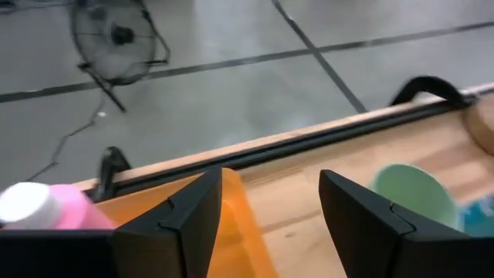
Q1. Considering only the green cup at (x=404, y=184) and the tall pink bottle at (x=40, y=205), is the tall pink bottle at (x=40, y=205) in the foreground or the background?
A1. the foreground

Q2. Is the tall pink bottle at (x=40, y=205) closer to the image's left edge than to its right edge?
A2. yes

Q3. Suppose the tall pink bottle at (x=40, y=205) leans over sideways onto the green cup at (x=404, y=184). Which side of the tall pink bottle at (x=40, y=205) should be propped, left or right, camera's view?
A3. right

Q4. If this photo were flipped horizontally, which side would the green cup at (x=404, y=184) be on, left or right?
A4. left

